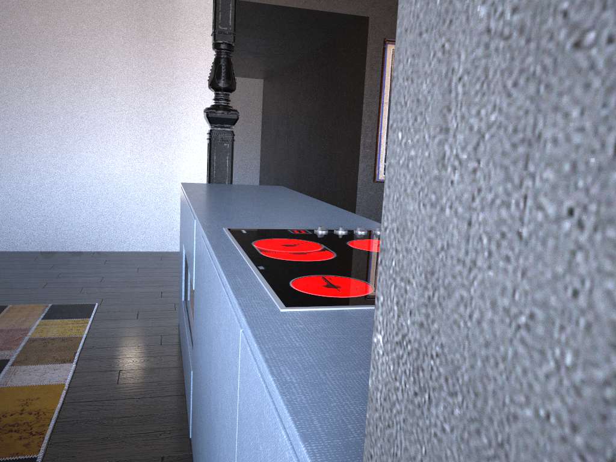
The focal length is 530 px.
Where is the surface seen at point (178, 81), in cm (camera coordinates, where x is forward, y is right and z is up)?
(501, -121, 144)

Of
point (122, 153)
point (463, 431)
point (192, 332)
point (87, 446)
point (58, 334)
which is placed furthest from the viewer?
point (122, 153)

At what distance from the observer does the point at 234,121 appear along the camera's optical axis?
3.28 metres

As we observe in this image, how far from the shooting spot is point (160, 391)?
7.62 ft

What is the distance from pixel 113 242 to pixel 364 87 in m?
2.94

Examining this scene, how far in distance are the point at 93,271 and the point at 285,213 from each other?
2.93 m

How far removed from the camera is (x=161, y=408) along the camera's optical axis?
2171 mm

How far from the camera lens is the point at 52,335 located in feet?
9.42

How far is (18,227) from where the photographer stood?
4857mm

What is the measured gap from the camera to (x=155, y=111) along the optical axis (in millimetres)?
4998

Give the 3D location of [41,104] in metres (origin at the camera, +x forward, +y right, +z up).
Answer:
(4.74, -2.37, 1.15)

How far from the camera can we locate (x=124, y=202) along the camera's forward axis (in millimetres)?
5062

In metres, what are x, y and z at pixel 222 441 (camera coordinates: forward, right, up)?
(0.95, -0.15, -0.37)

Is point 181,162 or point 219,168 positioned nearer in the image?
point 219,168

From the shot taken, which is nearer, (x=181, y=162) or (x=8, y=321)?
(x=8, y=321)

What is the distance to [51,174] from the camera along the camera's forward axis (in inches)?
191

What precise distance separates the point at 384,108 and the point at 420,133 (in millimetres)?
5507

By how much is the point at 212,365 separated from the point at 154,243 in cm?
425

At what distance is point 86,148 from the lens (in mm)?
4895

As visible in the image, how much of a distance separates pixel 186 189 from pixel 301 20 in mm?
3696

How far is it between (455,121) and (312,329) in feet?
1.80

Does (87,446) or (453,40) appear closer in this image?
(453,40)

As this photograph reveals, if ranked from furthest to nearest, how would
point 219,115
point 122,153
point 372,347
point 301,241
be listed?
point 122,153 > point 219,115 > point 301,241 > point 372,347
